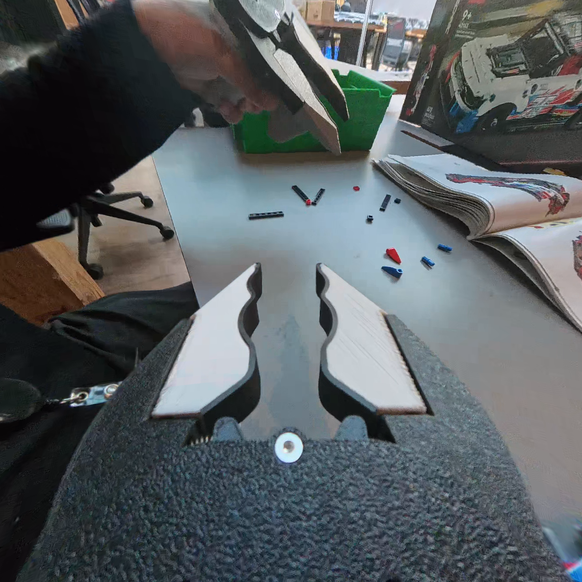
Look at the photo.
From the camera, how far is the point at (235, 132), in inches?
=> 18.8 inches.
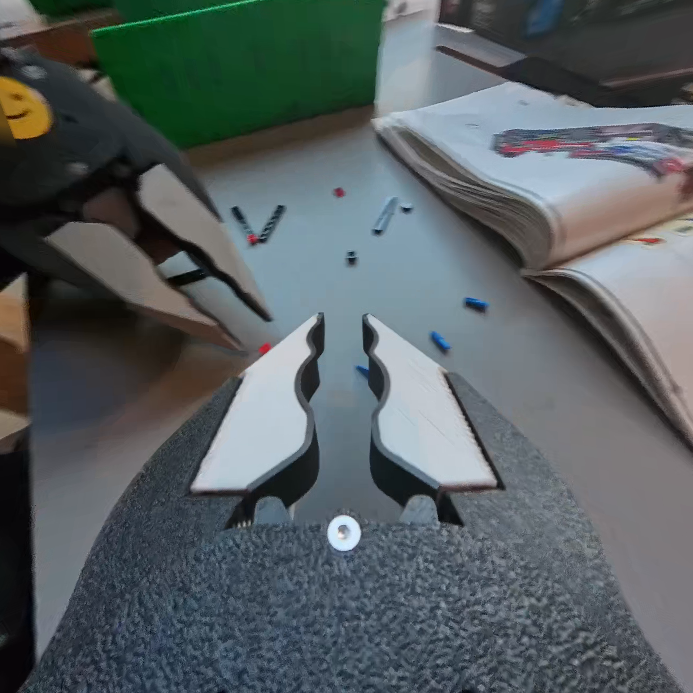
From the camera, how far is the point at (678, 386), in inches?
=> 6.0 inches.
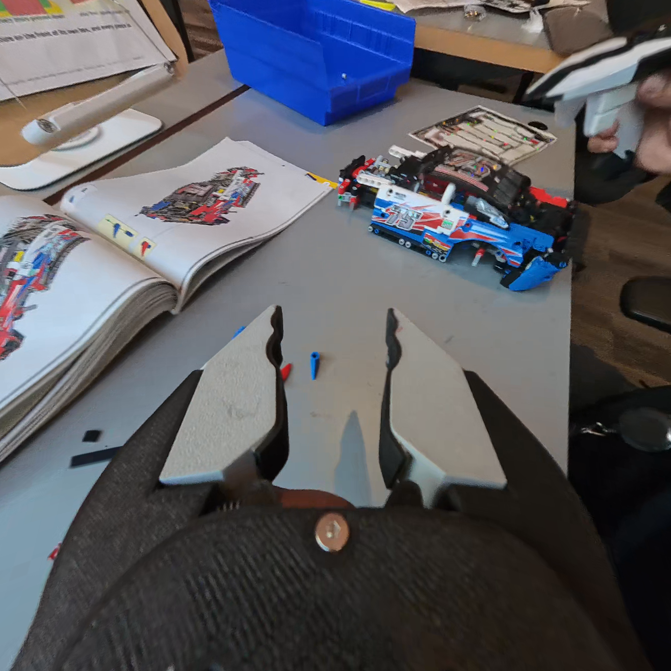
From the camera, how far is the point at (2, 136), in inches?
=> 10.6 inches.
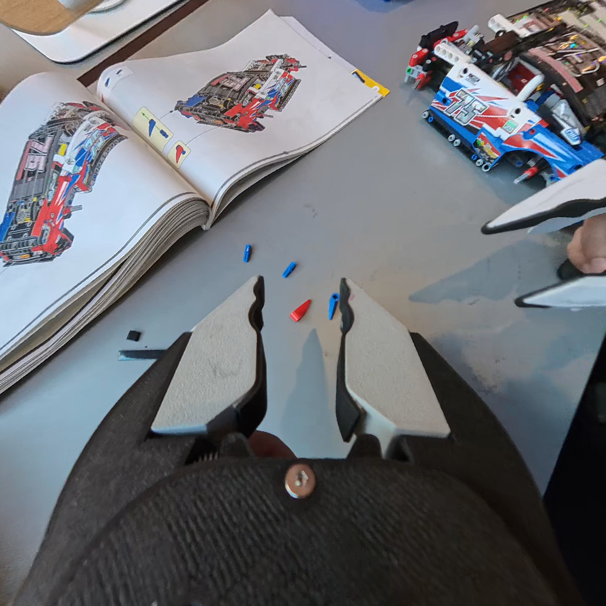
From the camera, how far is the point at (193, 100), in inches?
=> 10.0 inches.
